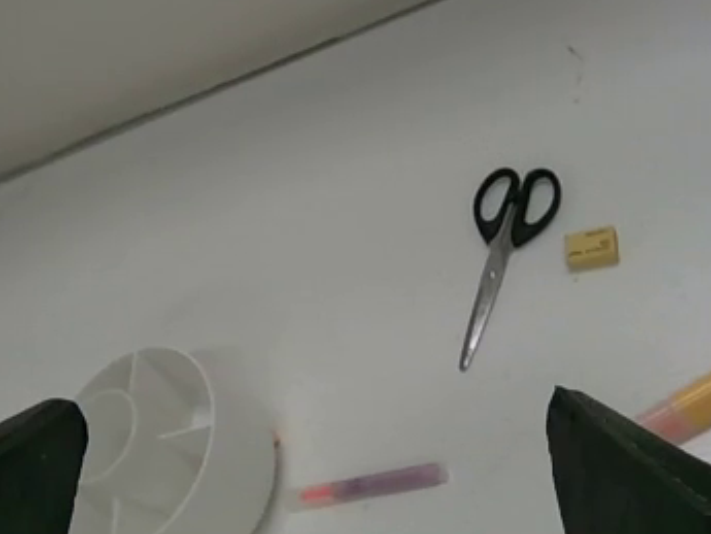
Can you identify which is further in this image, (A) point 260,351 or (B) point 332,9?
(B) point 332,9

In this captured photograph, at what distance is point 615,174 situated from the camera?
56.6cm

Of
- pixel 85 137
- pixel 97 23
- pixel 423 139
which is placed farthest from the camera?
pixel 85 137

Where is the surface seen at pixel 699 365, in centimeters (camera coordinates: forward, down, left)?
(47.2, 5.8, -20.0)

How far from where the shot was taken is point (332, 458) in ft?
1.83

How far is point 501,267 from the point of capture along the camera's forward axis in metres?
0.57

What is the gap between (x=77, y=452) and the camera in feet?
0.47

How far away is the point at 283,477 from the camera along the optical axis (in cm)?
56.9

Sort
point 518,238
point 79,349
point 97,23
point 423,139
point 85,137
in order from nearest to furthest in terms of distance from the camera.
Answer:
1. point 518,238
2. point 423,139
3. point 79,349
4. point 97,23
5. point 85,137

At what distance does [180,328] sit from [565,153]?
1.138 feet

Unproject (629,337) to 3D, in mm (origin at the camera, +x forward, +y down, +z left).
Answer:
(500, 43, -168)

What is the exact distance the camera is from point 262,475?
1.761 ft

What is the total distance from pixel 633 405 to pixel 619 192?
0.15 m

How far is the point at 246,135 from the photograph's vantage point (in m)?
0.79

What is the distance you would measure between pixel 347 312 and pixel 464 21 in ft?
0.94

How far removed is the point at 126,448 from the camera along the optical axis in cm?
49.6

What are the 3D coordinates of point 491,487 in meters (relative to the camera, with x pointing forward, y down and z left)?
(0.493, 0.135, -0.083)

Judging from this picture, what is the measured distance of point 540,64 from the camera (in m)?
0.65

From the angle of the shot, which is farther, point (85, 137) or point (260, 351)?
point (85, 137)

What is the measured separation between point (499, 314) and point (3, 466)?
1.524 feet

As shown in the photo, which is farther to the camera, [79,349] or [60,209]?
[60,209]

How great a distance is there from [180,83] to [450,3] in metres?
0.30

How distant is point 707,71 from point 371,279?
27.8cm
